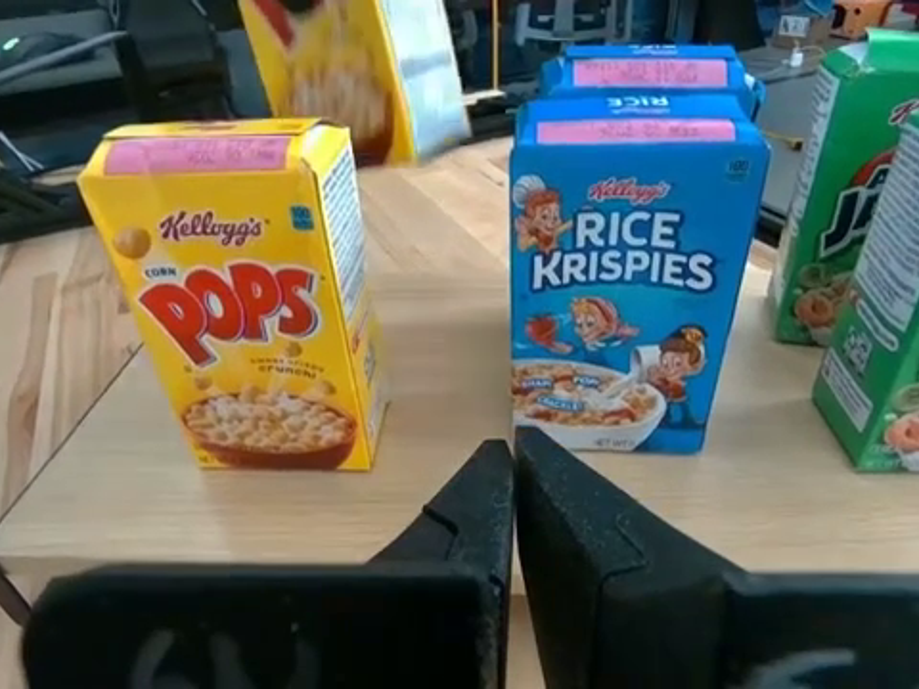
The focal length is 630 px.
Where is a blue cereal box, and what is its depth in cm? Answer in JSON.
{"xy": [638, 175], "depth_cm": 17.4}
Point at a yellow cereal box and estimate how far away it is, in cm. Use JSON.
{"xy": [221, 198], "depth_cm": 17.7}
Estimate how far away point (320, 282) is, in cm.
19.0
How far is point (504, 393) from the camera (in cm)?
28.3
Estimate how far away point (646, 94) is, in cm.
21.0
